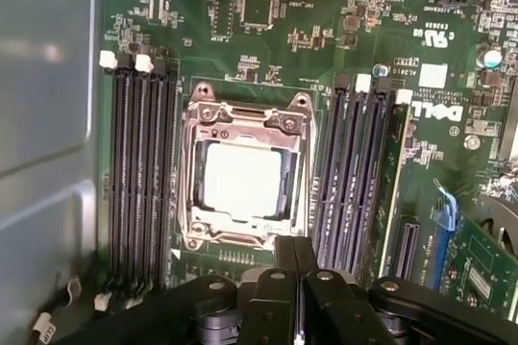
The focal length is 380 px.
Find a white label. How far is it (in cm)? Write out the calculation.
Pixel: (481, 285)
Edges: (469, 269), (490, 295)
Size in pixels = √((490 - 469)² + (295 - 269)²) = 33 px
Real size ≈ 1.5 cm
Depth = focal length × real size / size in pixels = 380 × 1.5 / 33 = 17.3 cm
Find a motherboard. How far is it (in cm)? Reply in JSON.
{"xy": [350, 84], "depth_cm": 20.0}
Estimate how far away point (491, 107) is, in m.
0.20
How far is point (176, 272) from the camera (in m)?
0.24
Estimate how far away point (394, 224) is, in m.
0.21
